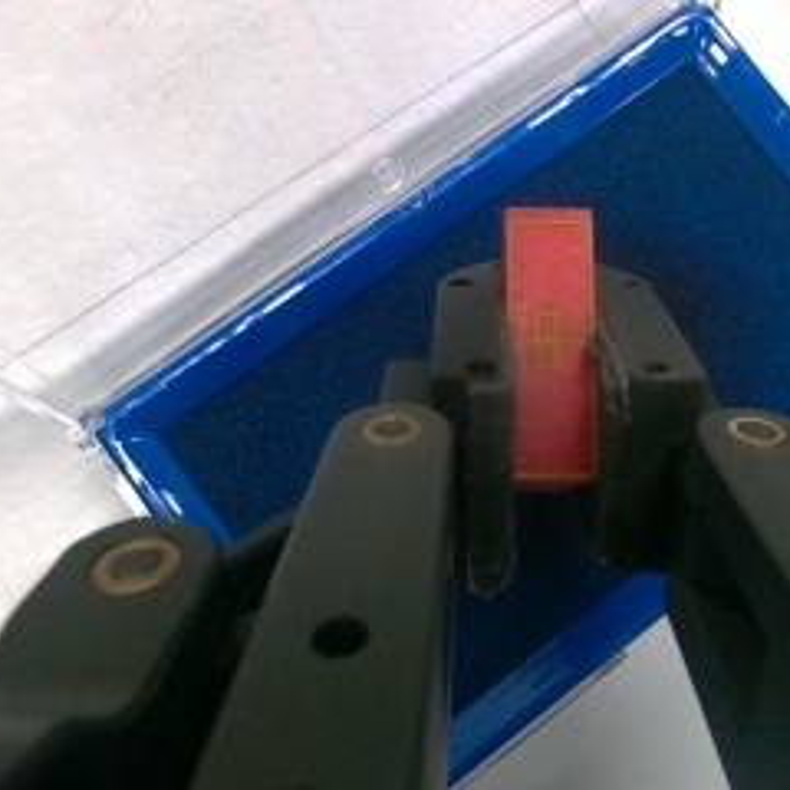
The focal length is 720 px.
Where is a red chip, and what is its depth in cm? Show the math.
Pixel: (548, 347)
Edges: (551, 209), (551, 485)
Apparent size = 485 − 209 = 276 px
Actual size ≈ 3.9 cm
Depth = focal length × actual size ÷ apparent size = 720 × 3.9 ÷ 276 = 10.2 cm
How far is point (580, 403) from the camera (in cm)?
10.0
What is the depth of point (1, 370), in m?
0.133
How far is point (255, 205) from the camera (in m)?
0.139
